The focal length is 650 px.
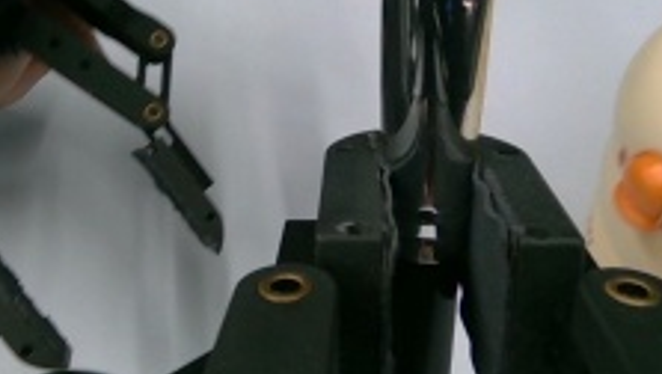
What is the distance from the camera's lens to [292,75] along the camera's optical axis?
0.324m

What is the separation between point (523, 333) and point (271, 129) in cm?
24.5

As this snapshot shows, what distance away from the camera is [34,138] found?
1.117 ft

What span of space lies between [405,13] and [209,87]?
26.2 cm

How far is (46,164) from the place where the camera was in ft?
1.078

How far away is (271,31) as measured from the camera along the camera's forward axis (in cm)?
34.4

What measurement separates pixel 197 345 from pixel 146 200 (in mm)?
78

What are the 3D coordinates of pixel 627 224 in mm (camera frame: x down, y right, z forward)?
(11, 86, 184)

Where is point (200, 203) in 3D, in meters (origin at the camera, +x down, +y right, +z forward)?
(0.005, -0.041, 0.206)

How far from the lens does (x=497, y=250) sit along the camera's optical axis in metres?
0.076

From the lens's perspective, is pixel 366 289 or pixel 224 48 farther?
pixel 224 48

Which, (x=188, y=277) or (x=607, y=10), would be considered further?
(x=607, y=10)

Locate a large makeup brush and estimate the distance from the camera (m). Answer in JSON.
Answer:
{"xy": [434, 4], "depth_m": 0.079}

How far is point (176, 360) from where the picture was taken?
0.847ft

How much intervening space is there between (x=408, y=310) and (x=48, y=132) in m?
0.298

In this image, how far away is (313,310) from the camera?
6.6 cm

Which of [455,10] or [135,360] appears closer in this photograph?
[455,10]

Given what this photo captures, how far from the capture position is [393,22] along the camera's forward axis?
0.274ft
